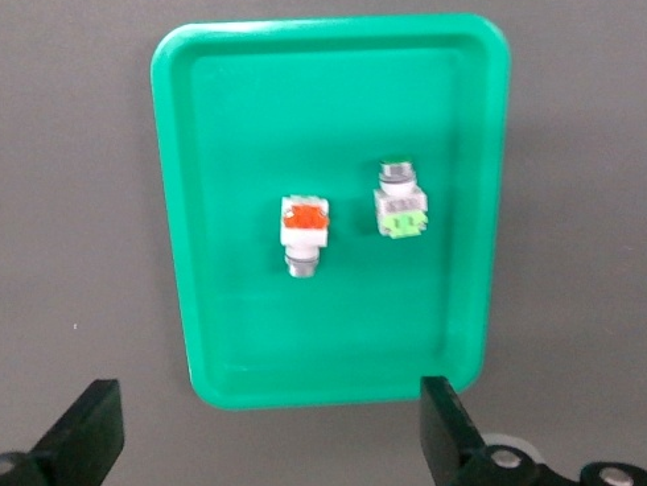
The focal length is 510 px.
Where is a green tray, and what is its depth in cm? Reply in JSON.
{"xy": [272, 110], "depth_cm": 40.7}
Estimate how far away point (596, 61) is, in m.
0.406
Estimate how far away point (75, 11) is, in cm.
37.7
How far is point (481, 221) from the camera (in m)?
0.415
